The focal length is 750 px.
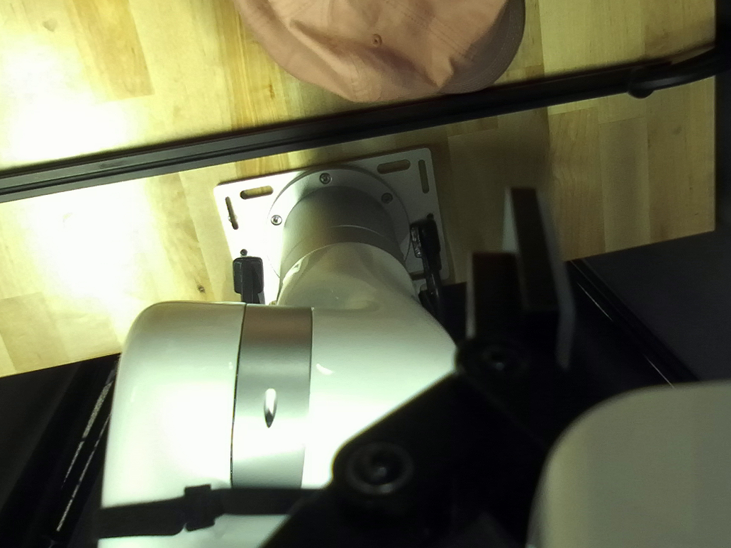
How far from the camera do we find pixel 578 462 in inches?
2.79

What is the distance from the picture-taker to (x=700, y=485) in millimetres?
65

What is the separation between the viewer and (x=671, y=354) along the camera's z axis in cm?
90.9

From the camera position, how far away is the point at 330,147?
635mm

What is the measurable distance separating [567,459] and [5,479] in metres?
1.202

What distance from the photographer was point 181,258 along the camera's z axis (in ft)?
2.226

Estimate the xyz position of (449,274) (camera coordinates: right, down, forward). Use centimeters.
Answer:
(7.9, 0.1, 70.1)

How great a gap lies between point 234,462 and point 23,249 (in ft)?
1.261

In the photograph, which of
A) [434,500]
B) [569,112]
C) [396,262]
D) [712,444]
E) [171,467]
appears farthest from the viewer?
[569,112]

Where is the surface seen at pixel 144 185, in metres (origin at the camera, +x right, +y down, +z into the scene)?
(-0.185, -0.075, 0.650)

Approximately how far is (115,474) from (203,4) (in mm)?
383

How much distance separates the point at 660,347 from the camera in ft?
3.046

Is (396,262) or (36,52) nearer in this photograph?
(396,262)

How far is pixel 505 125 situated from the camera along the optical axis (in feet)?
2.124

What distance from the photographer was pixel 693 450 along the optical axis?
0.223 feet

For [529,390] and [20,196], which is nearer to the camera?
[529,390]

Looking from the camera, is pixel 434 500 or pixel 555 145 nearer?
pixel 434 500

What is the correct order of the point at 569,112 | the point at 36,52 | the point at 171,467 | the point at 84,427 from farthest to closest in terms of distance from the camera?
the point at 84,427 → the point at 569,112 → the point at 36,52 → the point at 171,467

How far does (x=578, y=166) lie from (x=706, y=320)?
0.272m

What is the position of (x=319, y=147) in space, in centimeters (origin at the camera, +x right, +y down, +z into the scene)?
(-3.8, -10.7, 63.4)

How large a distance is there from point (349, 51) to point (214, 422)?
0.839 feet

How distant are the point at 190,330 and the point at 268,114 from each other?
0.306m

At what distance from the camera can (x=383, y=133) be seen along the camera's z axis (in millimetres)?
629
